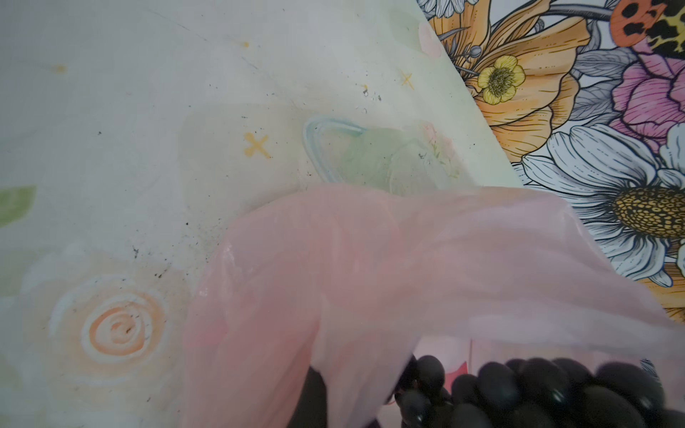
Of pixel (160, 271) and pixel (616, 39), the camera is farther from pixel (616, 39).
The camera sees pixel (247, 154) at a depth of 184 mm.
Measured from the camera, pixel (111, 358) is 127 mm away.
The distance from the camera to pixel (62, 45) is 140 mm.
For pixel (542, 132) versus pixel (141, 287), the deeper object is pixel (542, 132).
In the real scene, pixel (247, 154) and pixel (160, 271) are separated by 92 mm, point to point.
